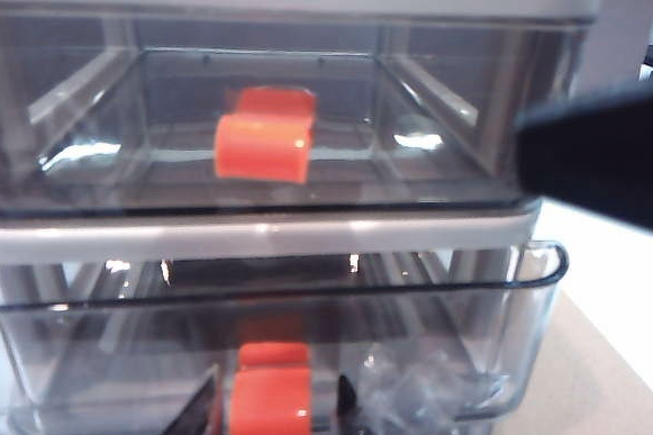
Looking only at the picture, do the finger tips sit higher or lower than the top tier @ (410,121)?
lower
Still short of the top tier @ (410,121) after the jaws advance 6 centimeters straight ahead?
no
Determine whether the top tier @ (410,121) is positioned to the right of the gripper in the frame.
yes
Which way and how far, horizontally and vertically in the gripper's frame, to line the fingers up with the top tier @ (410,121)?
right 2.6 centimeters; up 4.0 centimeters
